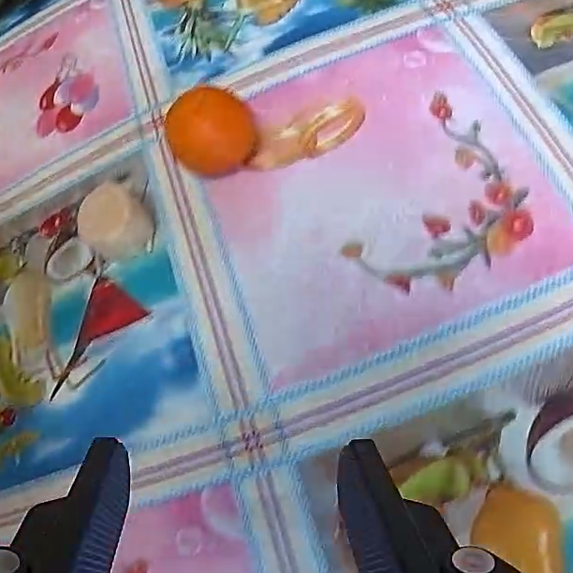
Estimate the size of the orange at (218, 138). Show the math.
Actual size: about 3.6 cm
Edge pixels: (178, 98), (243, 163)
Size in the image = sqrt((243 - 178)^2 + (163 - 98)^2) = 92 px
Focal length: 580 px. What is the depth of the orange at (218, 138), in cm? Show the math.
Distance = focal length * actual size / size in the image = 580 * 3.6 / 92 = 22.7 cm
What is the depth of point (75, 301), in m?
0.236
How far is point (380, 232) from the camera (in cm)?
20.1
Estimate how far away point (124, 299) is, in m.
0.228
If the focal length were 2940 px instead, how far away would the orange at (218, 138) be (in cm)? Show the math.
Distance = focal length * actual size / size in the image = 2940 * 3.6 / 92 = 115.0 cm
